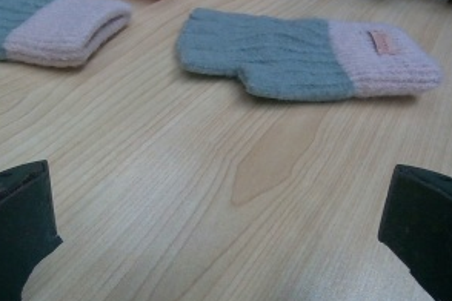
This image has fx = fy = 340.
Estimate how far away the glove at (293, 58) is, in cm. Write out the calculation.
Physical size: about 15.6 cm
Endpoints: (177, 49), (440, 71)
Size in pixels = sqrt((440 - 177)^2 + (71 - 49)^2) = 264 px
Depth = focal length * physical size / size in pixels = 340 * 15.6 / 264 = 20.1 cm
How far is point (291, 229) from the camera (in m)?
0.139
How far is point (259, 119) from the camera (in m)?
0.185
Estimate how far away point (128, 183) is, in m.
0.150
